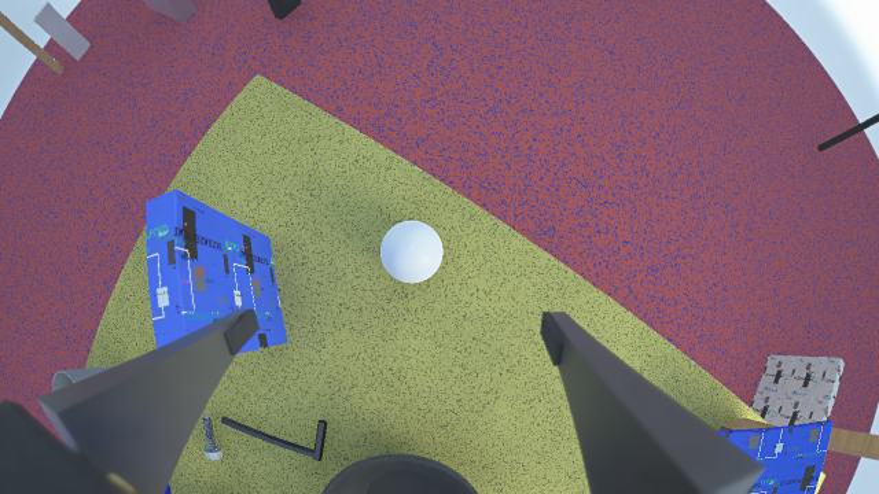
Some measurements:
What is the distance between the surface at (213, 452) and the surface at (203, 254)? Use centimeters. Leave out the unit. 17.3
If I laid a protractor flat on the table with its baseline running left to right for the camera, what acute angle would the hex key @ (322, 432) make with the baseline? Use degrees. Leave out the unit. 12
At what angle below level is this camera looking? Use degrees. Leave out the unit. 80
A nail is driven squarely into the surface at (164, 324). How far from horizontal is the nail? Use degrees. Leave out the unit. 90
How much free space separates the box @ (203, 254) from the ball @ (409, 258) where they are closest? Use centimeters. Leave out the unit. 8.2
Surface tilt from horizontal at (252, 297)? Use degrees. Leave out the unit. 90
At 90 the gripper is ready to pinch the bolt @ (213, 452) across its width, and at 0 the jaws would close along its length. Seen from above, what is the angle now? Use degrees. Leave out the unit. 86
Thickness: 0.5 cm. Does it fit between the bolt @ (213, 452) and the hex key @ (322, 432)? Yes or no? yes
